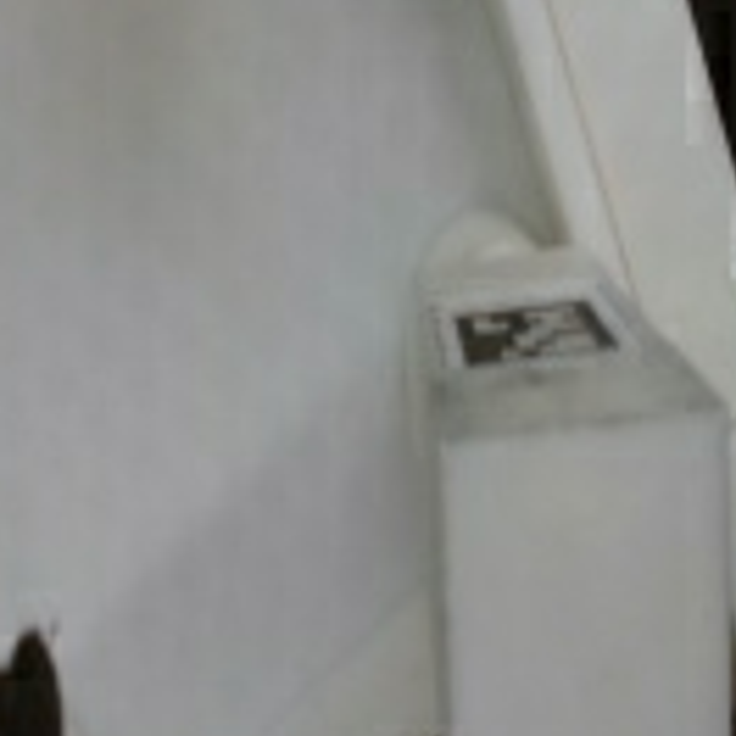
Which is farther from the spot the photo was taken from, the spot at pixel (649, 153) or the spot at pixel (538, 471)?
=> The spot at pixel (649, 153).
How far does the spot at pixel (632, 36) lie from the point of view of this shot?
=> The depth is 14.8cm.
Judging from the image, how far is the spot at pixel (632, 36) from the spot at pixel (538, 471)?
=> About 7.0cm apart.
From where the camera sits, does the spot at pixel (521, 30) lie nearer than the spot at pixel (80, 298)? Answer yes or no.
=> Yes.
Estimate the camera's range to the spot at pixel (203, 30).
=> About 17.4cm from the camera.
